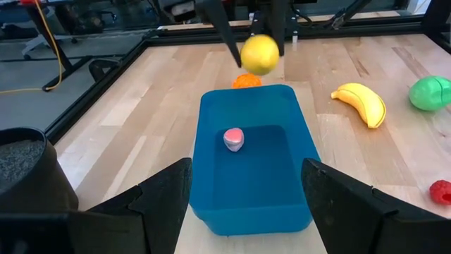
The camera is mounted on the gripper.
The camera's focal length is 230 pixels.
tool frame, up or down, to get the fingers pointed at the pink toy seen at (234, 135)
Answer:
down
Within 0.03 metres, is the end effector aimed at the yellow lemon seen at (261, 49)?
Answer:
No
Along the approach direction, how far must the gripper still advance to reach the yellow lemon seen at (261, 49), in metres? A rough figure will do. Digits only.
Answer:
0.15
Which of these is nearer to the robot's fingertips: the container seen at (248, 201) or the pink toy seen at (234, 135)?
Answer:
container
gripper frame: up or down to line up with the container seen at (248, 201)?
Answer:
down
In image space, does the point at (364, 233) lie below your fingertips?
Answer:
Yes
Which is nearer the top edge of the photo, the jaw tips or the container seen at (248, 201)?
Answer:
The jaw tips
